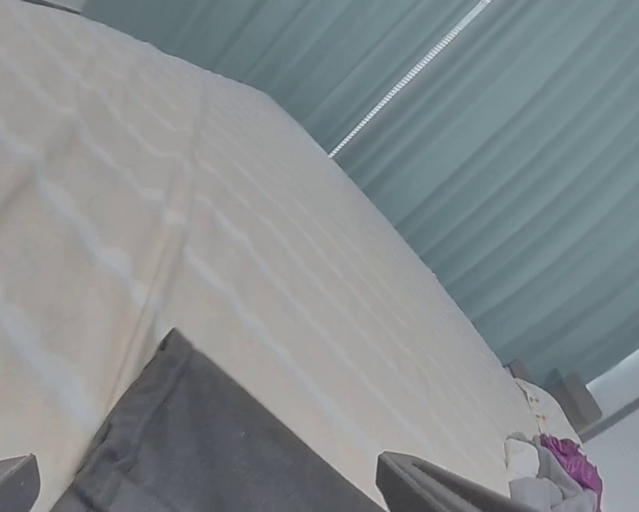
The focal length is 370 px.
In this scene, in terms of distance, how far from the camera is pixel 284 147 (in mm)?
814

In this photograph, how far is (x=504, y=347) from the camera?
5.708ft

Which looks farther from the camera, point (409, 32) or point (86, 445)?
point (409, 32)

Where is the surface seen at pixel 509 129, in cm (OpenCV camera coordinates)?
(79.7, -51.1, 148.1)

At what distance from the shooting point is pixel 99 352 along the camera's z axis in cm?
14.8

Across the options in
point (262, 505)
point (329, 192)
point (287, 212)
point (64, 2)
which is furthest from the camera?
point (64, 2)

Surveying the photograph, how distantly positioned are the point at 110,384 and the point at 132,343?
0.029 metres

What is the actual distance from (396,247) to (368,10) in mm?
1059

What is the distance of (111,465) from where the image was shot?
11.1cm

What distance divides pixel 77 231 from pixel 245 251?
164 mm

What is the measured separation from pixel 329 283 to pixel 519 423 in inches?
33.74

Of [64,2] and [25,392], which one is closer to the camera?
[25,392]

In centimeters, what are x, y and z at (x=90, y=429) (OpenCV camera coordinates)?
(-9.1, 7.2, 12.1)

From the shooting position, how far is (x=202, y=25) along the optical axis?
4.991 feet

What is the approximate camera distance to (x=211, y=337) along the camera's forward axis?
0.725 ft

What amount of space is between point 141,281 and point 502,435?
762 millimetres

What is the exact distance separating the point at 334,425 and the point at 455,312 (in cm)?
101.4

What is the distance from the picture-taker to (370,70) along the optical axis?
1500mm

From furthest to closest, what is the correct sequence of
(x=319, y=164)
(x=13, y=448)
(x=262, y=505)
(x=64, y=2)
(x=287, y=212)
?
(x=64, y=2), (x=319, y=164), (x=287, y=212), (x=262, y=505), (x=13, y=448)

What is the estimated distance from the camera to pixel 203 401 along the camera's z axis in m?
0.169

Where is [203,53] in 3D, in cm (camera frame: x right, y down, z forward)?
(-49.4, -96.2, 155.7)

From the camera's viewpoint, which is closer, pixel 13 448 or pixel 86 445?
pixel 13 448

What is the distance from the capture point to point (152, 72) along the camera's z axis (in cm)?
49.4
